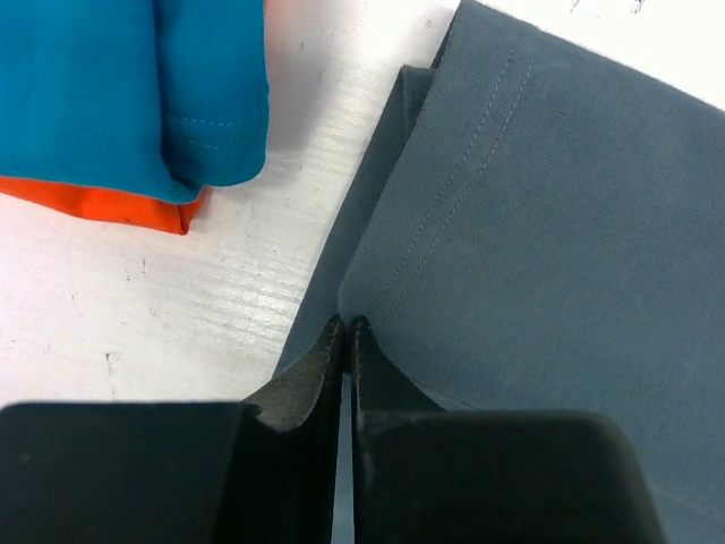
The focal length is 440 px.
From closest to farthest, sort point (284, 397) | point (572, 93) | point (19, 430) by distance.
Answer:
point (19, 430) < point (284, 397) < point (572, 93)

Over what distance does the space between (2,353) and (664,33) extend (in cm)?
24.9

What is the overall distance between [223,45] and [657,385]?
0.164 m

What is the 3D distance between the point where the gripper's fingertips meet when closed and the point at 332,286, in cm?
2.1

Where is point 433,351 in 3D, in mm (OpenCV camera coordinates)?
(21, 26, 150)

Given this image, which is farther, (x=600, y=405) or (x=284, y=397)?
(x=600, y=405)

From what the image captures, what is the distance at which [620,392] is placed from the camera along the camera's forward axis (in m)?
0.149

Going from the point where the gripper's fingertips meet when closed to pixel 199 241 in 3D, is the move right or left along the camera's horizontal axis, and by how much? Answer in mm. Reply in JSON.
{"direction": "left", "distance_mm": 50}

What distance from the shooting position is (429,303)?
14.5 cm

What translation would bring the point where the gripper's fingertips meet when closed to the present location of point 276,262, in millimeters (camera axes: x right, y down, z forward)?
(-24, -29, 3)

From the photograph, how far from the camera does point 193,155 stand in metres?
0.107

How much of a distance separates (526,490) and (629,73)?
128 millimetres

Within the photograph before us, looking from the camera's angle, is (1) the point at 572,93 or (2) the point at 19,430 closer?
(2) the point at 19,430

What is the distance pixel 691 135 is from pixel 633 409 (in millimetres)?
90

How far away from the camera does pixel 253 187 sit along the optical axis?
145 mm

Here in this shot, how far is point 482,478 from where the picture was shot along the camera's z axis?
31 mm

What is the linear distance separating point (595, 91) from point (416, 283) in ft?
0.246

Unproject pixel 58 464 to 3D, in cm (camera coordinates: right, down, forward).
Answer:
(-2.2, 1.4, 3.1)

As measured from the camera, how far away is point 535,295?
14.4 centimetres

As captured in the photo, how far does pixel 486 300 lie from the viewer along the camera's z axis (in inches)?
5.69

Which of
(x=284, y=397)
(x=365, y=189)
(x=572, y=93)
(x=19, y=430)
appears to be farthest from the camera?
(x=365, y=189)

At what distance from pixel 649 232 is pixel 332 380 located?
0.108m

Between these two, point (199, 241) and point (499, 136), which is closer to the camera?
point (499, 136)

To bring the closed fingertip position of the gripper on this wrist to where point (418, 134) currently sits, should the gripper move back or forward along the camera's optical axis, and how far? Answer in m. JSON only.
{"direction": "back", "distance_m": 0.020}

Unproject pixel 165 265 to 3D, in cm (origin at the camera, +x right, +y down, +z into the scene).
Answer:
(-7.1, -0.3, 15.4)

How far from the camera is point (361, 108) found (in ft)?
0.451

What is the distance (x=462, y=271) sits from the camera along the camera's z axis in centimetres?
14.2
